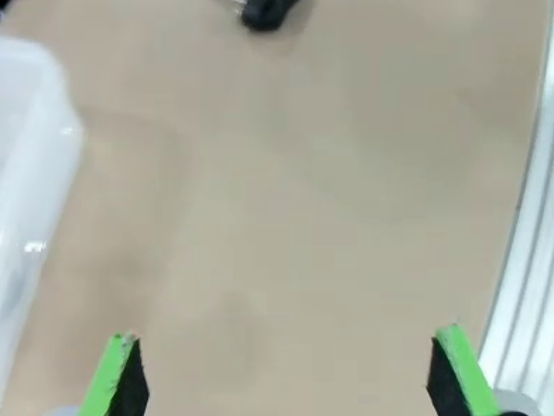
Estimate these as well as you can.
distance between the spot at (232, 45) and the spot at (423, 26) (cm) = 18.9
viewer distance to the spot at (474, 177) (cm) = 42.5
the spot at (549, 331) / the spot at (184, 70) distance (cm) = 48.6
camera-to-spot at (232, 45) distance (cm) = 48.0
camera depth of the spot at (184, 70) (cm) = 47.7
